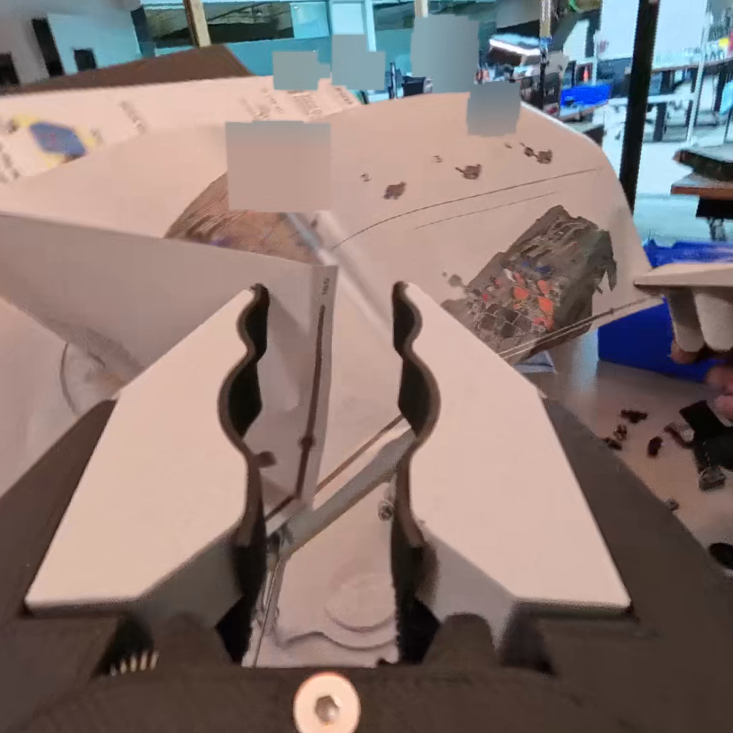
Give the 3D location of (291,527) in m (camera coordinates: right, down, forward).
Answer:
(-0.036, 0.073, 0.243)

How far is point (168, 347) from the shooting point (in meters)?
0.16

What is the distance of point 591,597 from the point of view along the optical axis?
0.07 meters

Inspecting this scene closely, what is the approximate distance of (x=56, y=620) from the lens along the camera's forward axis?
6.0 centimetres

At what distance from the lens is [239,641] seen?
0.31m

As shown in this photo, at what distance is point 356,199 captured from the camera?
1.077ft

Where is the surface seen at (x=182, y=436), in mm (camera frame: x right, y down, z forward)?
(-30, 11, 84)

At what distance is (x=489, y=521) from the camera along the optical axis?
74 mm

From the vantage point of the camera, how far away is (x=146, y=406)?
89mm

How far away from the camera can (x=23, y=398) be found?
0.715 ft

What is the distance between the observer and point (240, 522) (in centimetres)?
7.1

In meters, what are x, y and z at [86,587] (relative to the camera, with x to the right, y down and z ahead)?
(-0.034, 0.026, 0.062)

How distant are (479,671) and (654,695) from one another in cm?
1.9
